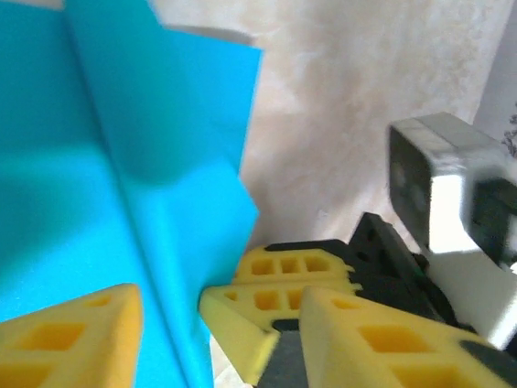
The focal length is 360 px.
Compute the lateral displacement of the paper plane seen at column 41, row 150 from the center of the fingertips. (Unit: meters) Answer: 0.046 m to the left to line up with the paper plane seen at column 41, row 150.
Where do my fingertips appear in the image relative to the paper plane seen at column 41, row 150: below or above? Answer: The fingertips appear below the paper plane seen at column 41, row 150 in the image.
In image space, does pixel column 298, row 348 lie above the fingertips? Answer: No.
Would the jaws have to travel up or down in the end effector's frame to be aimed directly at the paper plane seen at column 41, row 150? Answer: In the gripper frame, pointing straight at the paper plane seen at column 41, row 150 requires the gripper to move up.
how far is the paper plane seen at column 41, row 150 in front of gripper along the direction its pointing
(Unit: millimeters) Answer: Estimated 16 mm.
